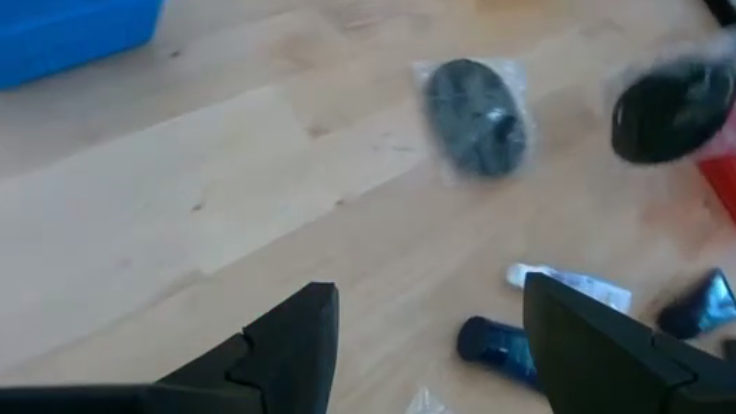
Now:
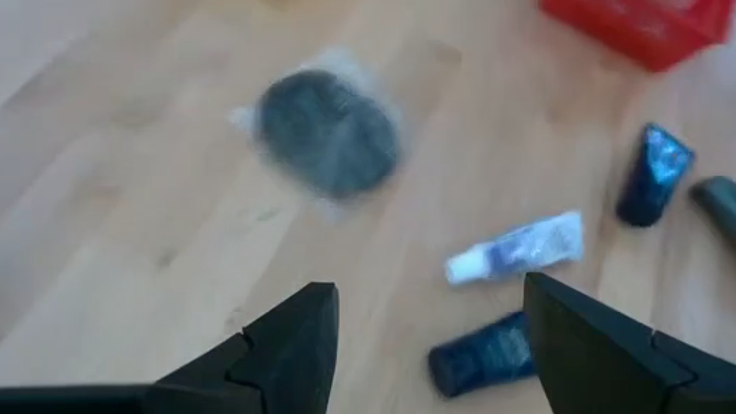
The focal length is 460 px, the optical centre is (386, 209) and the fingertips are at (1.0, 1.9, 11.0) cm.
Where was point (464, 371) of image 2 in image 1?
[495, 344]
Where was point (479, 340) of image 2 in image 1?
[513, 332]
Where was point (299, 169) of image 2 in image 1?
[441, 129]
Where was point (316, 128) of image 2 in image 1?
[470, 107]
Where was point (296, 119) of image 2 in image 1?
[459, 94]
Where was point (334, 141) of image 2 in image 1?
[479, 125]
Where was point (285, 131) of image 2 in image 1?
[446, 97]
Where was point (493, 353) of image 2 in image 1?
[518, 348]
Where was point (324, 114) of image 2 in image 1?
[482, 102]
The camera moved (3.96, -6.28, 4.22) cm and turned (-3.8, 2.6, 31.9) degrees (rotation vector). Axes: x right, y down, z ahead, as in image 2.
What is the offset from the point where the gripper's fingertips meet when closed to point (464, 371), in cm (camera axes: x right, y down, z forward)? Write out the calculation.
Match in image 1: (495, 344)
Lens distortion: small
With the camera's turn undone = (495, 344) rotated by (3.8, -2.6, -31.9) degrees = (518, 242)
Shift in y = 242 − 371 = -129 px
Pixels from centre = 242 − 209 = 33 px
Depth = (focal length × move down − pixels from centre × move ahead) / shift = (460 × (-6.28) − 33 × 4.22) / (-129) = (-2888.8 − 139.26) / (-129) = -3028.06 / (-129) = 23.5 cm
Right of the camera = (x − centre x) × depth / focal length = (464 − 386) × 23.5 / 460 = 4.0 cm
Down from the camera = (y − centre y) × depth / focal length = (371 − 209) × 23.5 / 460 = 8.3 cm
Offset = (right, down, depth) − fingertips = (4.0, 8.3, 23.5) − (1.0, 1.9, 11.0) = (3.0, 6.4, 12.5) cm
If I closed now, would that point be between the fingertips? no
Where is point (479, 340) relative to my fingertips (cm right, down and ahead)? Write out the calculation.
Match in image 1: (513, 332)
Lens distortion: small
With the camera's turn undone = (513, 332) rotated by (3.8, -2.6, -31.9) degrees = (527, 222)
Shift in y = 222 − 340 = -118 px
Pixels from centre = 222 − 209 = 13 px
Depth = (focal length × move down − pixels from centre × move ahead) / shift = (460 × (-6.28) − 13 × 4.22) / (-118) = (-2888.8 − 54.86) / (-118) = -2943.66 / (-118) = 24.9 cm
Right of the camera = (x − centre x) × depth / focal length = (479 − 386) × 24.9 / 460 = 5.0 cm
Down from the camera = (y − centre y) × depth / focal length = (340 − 209) × 24.9 / 460 = 7.1 cm
Offset = (right, down, depth) − fingertips = (5.0, 7.1, 24.9) − (1.0, 1.9, 11.0) = (4.0, 5.2, 13.9) cm
If I closed now, would that point be between the fingertips? no
